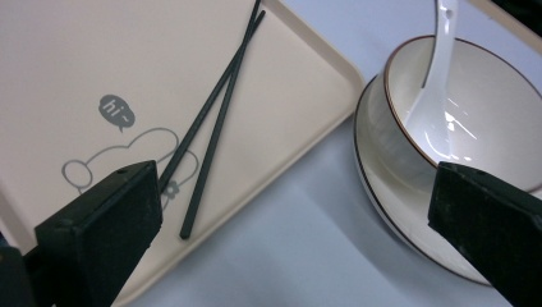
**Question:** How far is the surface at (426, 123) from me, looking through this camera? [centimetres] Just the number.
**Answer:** 20.4

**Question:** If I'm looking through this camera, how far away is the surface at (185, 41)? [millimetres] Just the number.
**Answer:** 239

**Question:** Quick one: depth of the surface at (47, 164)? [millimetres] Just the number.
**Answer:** 177

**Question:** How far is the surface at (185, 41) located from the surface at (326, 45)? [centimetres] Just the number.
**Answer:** 12.5

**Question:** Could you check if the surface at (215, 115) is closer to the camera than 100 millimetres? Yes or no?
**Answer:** No.

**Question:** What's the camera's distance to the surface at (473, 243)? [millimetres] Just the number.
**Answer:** 75

